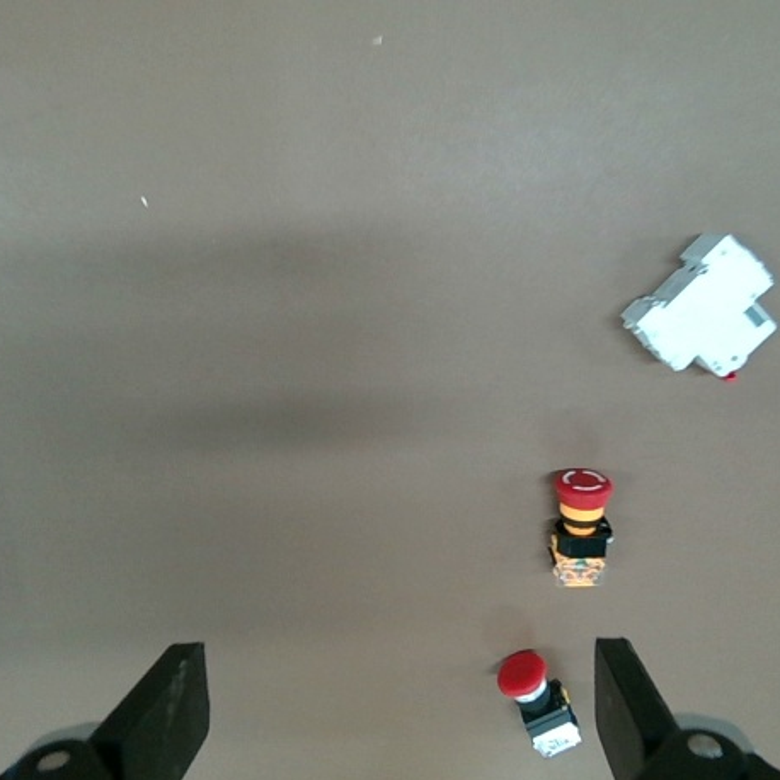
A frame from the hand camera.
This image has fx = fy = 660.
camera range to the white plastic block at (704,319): 39.9cm
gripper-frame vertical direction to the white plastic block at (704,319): Up
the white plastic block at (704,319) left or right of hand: Right
